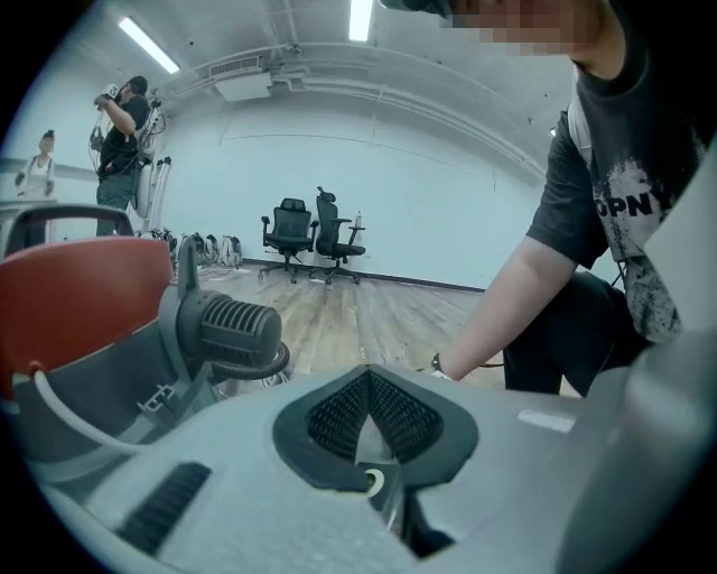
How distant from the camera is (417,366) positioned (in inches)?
25.75

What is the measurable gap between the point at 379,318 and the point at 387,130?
2.906m

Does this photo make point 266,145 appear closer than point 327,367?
No

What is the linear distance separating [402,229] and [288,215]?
66.15 inches

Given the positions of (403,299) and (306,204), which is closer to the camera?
(403,299)

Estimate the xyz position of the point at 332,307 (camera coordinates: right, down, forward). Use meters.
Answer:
(-0.226, 0.179, 1.195)

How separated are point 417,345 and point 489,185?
342.7 cm

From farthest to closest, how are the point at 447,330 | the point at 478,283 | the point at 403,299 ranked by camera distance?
the point at 478,283
the point at 403,299
the point at 447,330

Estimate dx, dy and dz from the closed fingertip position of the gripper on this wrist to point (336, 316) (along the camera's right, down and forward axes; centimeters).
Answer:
(-17.9, 16.3, 94.5)

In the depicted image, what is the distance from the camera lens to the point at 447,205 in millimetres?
2488

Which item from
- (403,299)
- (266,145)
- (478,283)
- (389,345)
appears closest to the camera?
(389,345)

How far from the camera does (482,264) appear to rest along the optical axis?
9.064 ft

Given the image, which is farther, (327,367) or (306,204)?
(306,204)

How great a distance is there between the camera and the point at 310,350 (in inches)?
26.51

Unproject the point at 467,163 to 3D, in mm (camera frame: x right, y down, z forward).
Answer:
(1871, -2156, 2374)

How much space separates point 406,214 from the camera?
8.061ft

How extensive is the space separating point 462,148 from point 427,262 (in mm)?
2256

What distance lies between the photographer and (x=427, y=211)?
2476mm

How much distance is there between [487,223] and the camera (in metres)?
2.614

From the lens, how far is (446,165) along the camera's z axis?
2354mm

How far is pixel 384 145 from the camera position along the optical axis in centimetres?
220.8

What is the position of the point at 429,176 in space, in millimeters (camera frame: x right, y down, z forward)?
(1067, -1722, 2369)

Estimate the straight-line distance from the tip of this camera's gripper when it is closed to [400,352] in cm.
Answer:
71.4

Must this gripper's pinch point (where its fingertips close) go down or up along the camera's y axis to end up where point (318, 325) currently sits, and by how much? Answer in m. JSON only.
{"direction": "down", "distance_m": 0.185}

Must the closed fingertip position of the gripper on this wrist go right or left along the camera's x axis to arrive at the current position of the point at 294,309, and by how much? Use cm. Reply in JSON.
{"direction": "left", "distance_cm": 46.0}

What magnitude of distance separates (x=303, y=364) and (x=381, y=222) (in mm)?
2283

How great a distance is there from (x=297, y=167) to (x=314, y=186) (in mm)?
417
